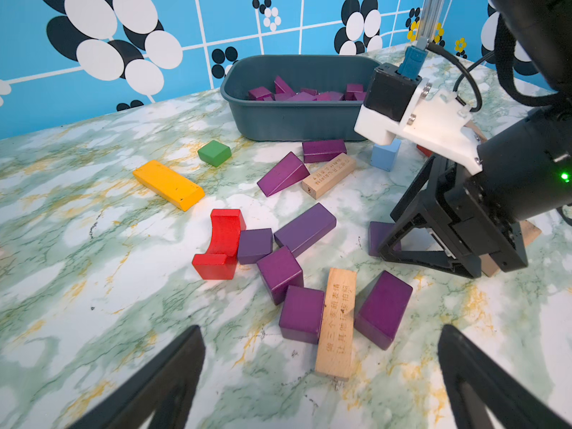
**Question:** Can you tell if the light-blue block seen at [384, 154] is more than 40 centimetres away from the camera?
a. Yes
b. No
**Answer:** b

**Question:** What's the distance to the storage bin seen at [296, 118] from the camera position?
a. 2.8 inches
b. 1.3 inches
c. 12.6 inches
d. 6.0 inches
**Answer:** c

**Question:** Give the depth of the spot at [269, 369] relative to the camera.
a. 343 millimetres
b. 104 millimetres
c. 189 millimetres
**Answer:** c

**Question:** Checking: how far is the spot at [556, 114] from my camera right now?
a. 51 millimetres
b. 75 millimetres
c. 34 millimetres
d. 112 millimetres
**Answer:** d

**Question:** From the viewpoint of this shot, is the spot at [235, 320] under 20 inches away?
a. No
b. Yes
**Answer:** b

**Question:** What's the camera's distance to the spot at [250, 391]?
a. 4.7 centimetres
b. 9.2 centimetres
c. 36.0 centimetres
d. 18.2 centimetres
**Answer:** d

